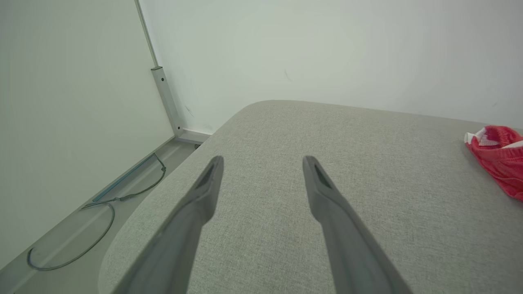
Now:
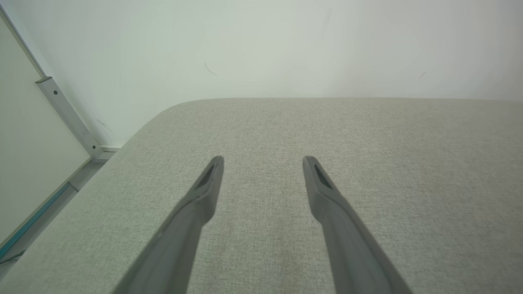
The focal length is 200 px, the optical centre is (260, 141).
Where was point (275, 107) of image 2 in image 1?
[350, 113]
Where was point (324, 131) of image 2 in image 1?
[397, 138]
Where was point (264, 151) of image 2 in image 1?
[345, 145]
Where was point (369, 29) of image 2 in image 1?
[449, 55]
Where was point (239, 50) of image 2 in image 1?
[319, 62]
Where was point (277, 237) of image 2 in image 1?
[359, 203]
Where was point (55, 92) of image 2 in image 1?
[162, 79]
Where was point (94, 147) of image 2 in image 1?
[178, 127]
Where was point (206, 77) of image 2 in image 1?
[284, 82]
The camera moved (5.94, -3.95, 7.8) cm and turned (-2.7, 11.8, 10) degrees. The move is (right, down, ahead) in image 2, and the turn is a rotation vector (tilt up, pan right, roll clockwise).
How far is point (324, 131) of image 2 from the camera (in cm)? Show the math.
Match in image 1: (397, 138)
Lens distortion: small
Without the rotation = (397, 138) rotated by (2.7, -11.8, -10) degrees = (341, 111)
Parallax in y = 111 - 131 = -20 px
Pixels from centre = 111 - 141 = -30 px
Depth = (focal length * move down - pixels from centre * move ahead) / parallax = (200 * (-3.95) - (-30) * 7.8) / (-20) = (-790 - (-234)) / (-20) = -556 / (-20) = 27.8 cm
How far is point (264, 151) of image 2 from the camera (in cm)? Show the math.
Match in image 1: (345, 145)
Lens distortion: small
Without the rotation = (345, 145) rotated by (2.7, -11.8, -10) degrees = (299, 125)
Parallax in x = 299 - 264 = 35 px
Pixels from centre = 299 - 260 = 39 px
Depth = (focal length * move right - pixels from centre * move ahead) / parallax = (200 * 5.94 - 39 * 7.8) / 35 = (1188 - 304.2) / 35 = 883.8 / 35 = 25.3 cm
